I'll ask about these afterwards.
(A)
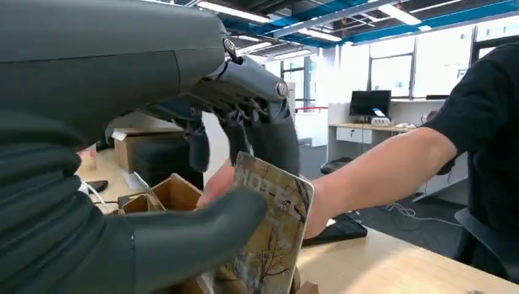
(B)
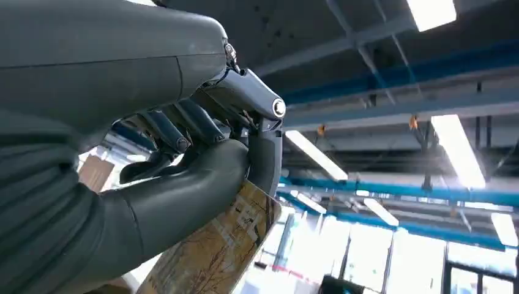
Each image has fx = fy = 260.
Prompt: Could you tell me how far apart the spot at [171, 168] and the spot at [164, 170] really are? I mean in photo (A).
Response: 1.6 centimeters

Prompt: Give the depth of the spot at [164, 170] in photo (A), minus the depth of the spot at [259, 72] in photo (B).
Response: -225.9 centimeters

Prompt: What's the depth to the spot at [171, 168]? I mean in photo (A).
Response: 58.1 centimeters

